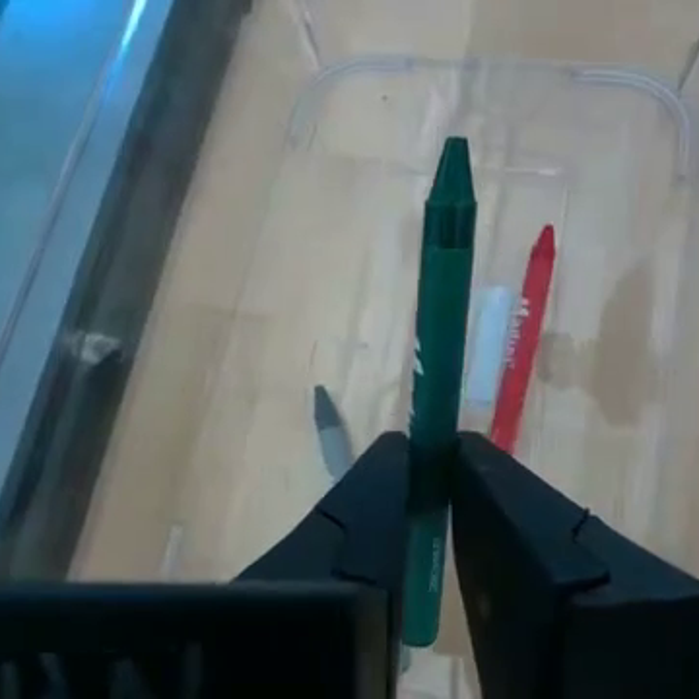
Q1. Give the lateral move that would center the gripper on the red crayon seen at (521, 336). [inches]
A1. 1.4 in right

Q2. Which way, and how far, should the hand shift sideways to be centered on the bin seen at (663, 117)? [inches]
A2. 3.5 in right

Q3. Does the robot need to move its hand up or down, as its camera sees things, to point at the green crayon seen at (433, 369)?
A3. up

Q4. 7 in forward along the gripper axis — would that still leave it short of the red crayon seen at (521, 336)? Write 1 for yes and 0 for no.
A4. 0

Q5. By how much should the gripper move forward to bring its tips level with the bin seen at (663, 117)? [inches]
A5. approximately 5.3 in

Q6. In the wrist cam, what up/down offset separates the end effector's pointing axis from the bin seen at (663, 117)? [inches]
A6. 2.3 in up

